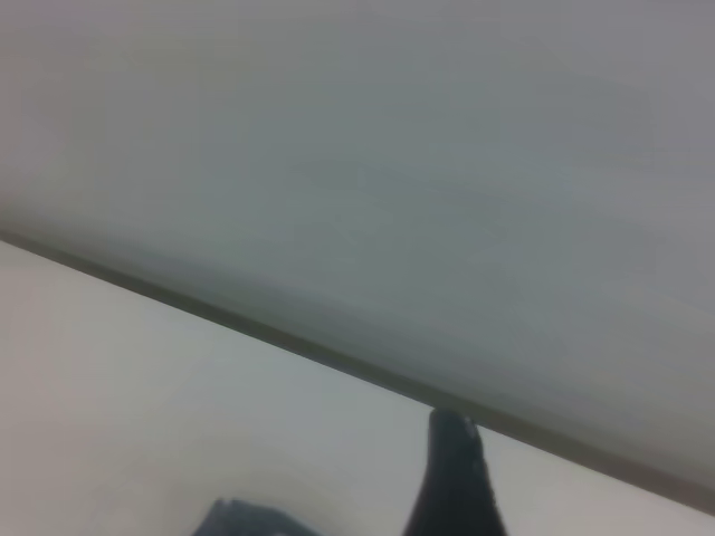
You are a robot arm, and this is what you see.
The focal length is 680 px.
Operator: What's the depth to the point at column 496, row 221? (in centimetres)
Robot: It's 57 centimetres away.
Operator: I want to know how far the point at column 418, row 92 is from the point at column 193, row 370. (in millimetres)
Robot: Just about 452 millimetres.
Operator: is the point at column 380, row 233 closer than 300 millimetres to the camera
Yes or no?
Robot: no
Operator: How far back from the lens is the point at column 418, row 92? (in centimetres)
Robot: Roughly 50 centimetres from the viewpoint.
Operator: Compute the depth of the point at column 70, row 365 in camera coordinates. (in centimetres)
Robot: About 82 centimetres from the camera.
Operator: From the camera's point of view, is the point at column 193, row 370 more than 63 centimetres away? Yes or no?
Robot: yes
